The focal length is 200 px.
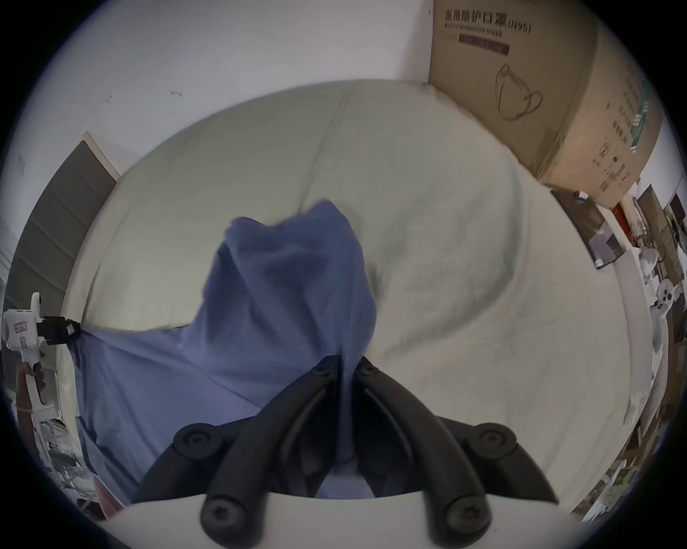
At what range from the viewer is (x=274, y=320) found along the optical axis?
15.2 cm

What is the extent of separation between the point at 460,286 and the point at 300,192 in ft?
0.640

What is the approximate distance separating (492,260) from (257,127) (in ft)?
1.557

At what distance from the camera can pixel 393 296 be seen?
161 millimetres

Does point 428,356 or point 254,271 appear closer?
point 428,356

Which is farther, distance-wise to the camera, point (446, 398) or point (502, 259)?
point (502, 259)

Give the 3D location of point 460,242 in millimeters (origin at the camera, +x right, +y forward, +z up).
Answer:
(114, 176, 31)

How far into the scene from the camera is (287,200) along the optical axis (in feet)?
0.709

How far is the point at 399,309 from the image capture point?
6.13 inches

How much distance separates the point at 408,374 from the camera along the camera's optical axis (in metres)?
0.135

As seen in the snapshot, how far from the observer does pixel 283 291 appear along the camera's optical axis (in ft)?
0.522

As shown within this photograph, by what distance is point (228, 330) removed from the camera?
0.156 metres

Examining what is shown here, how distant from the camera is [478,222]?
185 mm

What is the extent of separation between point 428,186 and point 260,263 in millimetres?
200

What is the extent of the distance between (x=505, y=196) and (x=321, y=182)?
0.243 metres

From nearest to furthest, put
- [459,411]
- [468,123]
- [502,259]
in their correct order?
[459,411]
[502,259]
[468,123]

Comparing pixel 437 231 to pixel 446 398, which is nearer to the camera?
pixel 446 398

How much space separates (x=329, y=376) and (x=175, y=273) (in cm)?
22.9

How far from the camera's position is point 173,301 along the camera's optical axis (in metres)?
0.176

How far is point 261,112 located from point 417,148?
41.0 cm

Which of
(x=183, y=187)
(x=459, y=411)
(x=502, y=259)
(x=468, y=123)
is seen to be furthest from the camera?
(x=468, y=123)

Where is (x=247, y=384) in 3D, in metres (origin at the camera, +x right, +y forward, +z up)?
(-0.077, 0.135, -0.087)

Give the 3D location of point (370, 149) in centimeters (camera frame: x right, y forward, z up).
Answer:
(3.8, 24.8, 17.5)
